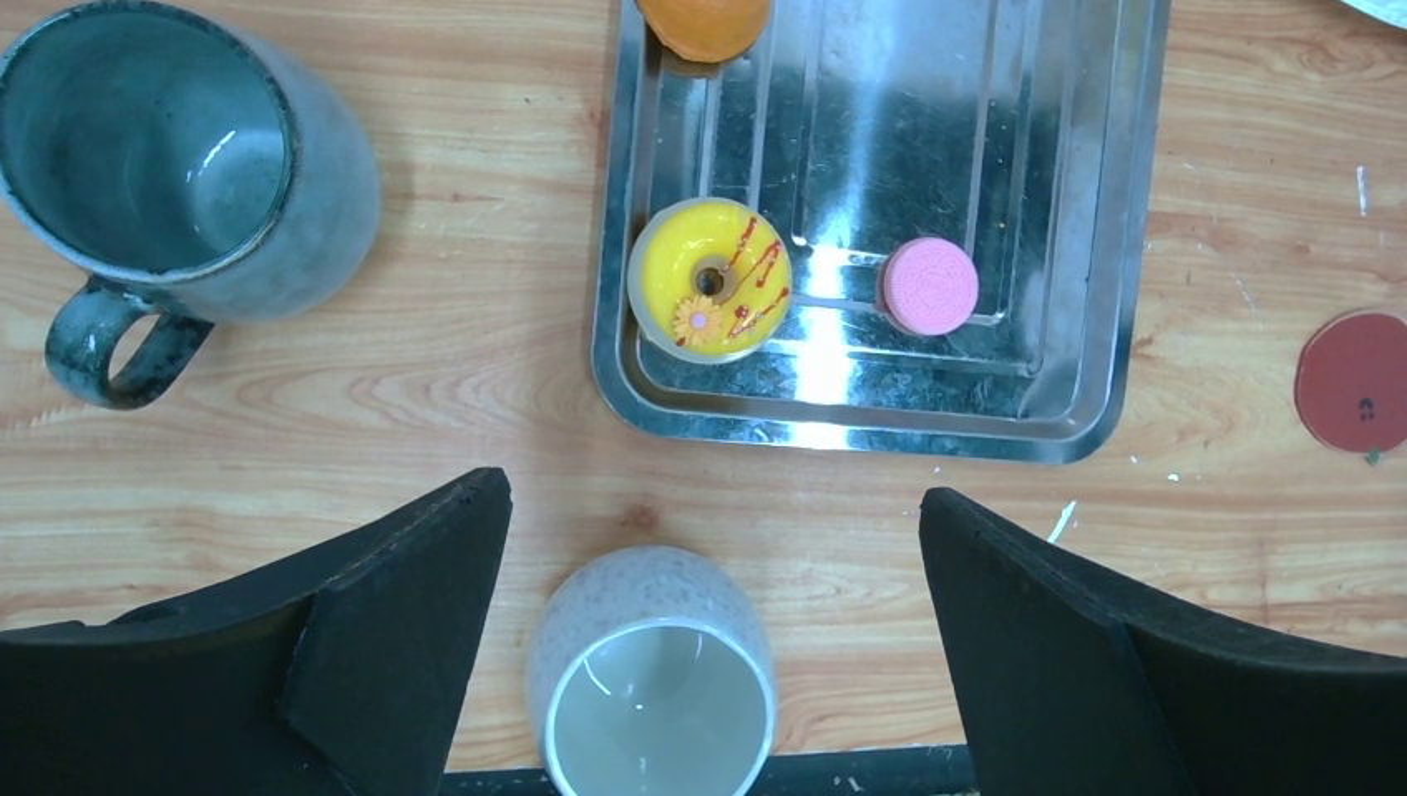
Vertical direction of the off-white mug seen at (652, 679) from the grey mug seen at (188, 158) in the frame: down
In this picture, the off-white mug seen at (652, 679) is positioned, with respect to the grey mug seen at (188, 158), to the right.
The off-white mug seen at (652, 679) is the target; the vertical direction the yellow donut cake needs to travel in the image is down.
